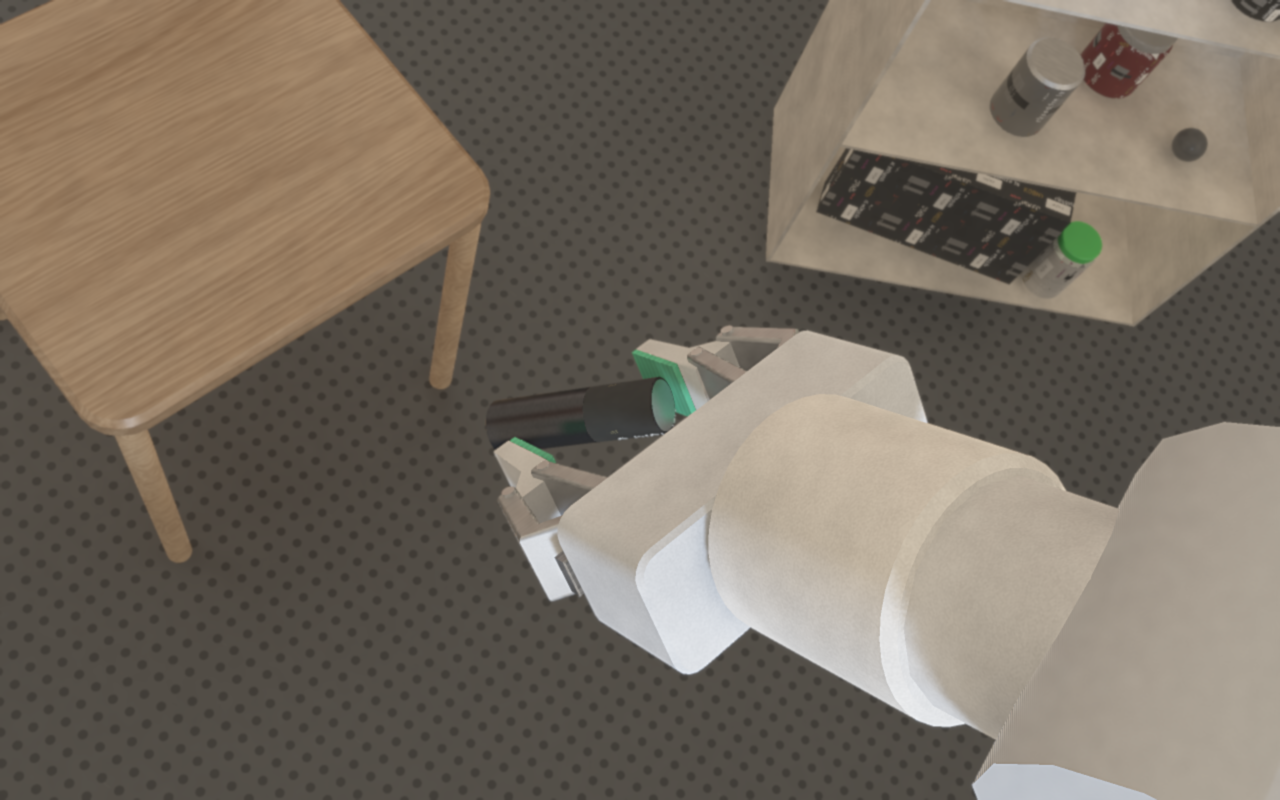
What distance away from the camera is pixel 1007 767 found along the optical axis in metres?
0.28

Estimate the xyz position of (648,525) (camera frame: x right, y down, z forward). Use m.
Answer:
(0.002, 0.036, 0.390)

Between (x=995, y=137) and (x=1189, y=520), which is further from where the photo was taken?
(x=995, y=137)

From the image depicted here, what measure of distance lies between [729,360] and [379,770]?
1192 mm

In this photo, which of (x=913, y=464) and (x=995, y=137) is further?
(x=995, y=137)

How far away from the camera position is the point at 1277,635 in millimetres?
261

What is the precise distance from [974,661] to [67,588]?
144.8 cm

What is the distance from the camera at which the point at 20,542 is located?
1.56m

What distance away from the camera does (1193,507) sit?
0.29 metres

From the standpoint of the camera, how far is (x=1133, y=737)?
25.7 cm

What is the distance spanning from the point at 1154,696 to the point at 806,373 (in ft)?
0.61

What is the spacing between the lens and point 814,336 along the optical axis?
44.6 cm

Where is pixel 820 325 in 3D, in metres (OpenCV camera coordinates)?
(0.250, -0.103, 1.882)

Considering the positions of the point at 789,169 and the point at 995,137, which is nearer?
the point at 995,137

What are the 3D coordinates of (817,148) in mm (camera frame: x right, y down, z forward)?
(225, -318, 1717)

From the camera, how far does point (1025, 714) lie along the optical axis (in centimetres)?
28.2

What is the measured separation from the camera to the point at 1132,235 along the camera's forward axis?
2.02m

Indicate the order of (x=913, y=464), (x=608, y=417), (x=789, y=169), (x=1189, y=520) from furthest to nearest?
(x=789, y=169) → (x=608, y=417) → (x=913, y=464) → (x=1189, y=520)

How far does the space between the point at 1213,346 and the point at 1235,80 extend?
0.41 meters

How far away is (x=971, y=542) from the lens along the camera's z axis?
324 millimetres

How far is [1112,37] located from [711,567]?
1.48m

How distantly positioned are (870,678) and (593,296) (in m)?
1.50

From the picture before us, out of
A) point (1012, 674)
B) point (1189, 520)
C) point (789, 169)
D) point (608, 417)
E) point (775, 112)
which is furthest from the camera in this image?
point (775, 112)
